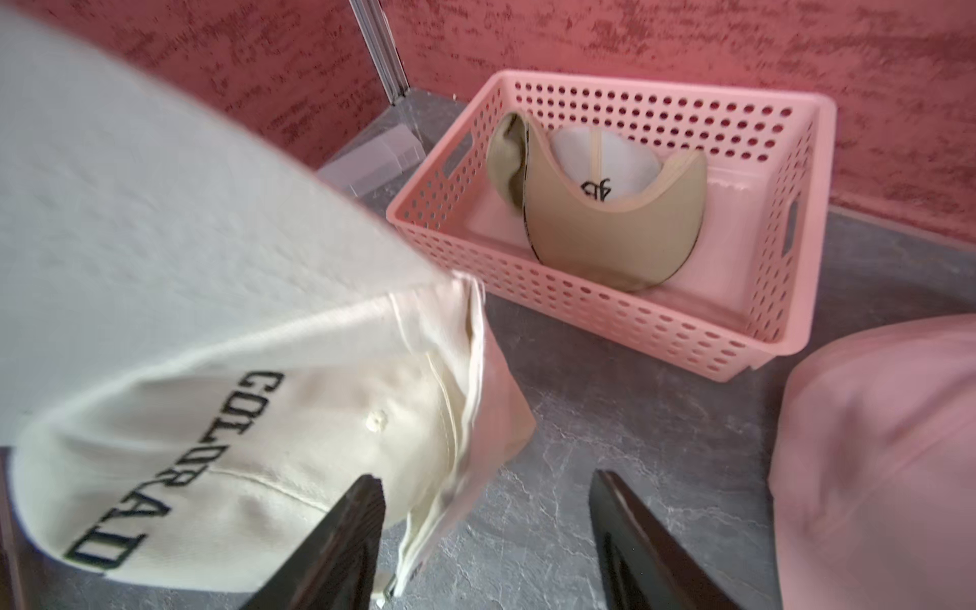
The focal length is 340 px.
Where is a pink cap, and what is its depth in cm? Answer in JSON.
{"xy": [872, 477], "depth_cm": 17.9}
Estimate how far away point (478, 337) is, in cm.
9.5
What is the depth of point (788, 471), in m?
0.225
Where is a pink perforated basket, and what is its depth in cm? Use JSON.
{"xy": [727, 316], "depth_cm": 30.1}
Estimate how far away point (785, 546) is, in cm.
21.6
